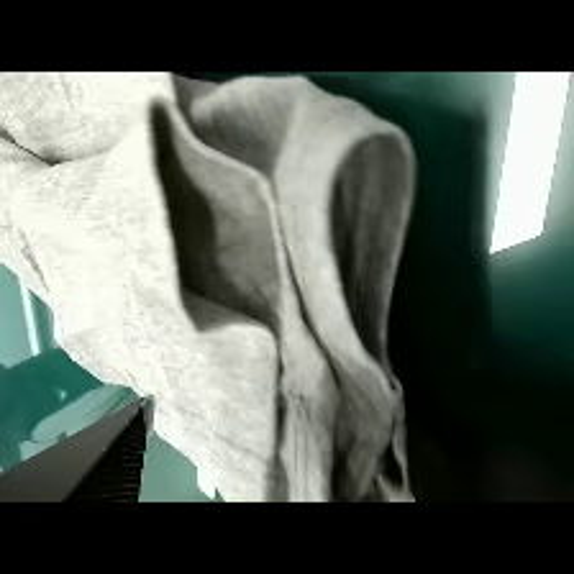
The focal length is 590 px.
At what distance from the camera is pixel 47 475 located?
0.379ft

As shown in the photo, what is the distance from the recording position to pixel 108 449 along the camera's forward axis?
13.1 centimetres

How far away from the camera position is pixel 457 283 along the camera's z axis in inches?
5.84

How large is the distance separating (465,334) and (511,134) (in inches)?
1.96

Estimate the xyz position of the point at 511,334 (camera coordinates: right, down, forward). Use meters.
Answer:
(0.063, 0.004, 0.143)

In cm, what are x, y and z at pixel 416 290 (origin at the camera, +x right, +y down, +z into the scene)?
(4.5, -0.8, 15.8)

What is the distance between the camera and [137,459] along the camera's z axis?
0.15m

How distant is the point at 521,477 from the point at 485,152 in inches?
2.81

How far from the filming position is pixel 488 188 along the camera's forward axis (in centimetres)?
13.6

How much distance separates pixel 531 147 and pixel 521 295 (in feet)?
0.11

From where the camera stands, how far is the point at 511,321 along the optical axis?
5.59 inches

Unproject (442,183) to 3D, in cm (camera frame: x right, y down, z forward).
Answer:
(4.7, -3.3, 14.3)

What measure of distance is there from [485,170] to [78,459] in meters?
0.11

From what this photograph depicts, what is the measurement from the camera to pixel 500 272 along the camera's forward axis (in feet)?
0.46

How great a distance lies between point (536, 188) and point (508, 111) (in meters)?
0.02

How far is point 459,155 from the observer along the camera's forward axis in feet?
0.45

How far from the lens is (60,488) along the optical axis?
112 millimetres
